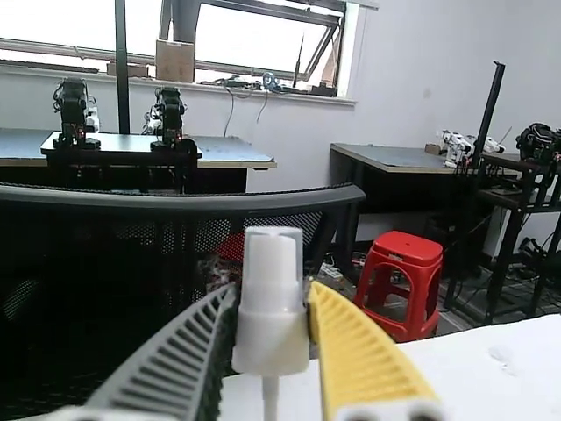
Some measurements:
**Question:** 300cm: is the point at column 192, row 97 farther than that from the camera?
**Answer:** no

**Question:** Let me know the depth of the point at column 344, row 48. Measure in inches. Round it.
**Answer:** The distance between the lens and the point at column 344, row 48 is 79in.

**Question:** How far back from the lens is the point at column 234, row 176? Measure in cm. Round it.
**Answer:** The point at column 234, row 176 is at a depth of 153cm.

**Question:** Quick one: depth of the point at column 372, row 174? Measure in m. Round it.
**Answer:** The range from the camera to the point at column 372, row 174 is 2.03m.

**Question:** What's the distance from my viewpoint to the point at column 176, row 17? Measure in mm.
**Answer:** The depth of the point at column 176, row 17 is 1743mm.

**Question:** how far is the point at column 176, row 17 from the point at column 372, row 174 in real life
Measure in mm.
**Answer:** distance from the point at column 372, row 174 to the point at column 176, row 17 is roughly 1177mm

